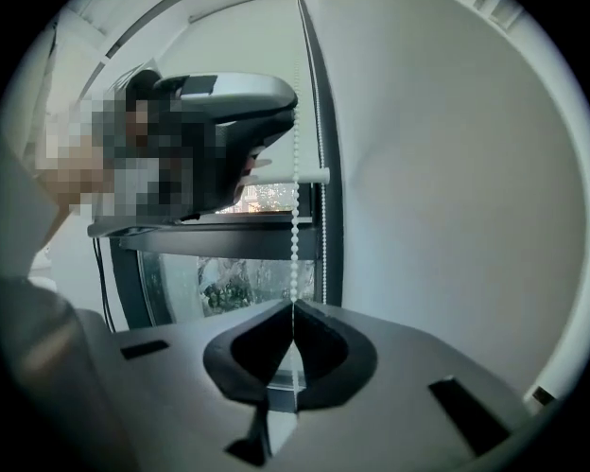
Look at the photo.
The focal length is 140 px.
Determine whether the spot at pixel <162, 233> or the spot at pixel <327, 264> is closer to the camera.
the spot at pixel <327, 264>
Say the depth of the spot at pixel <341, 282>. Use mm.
229 millimeters
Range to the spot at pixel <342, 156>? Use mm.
204 millimeters
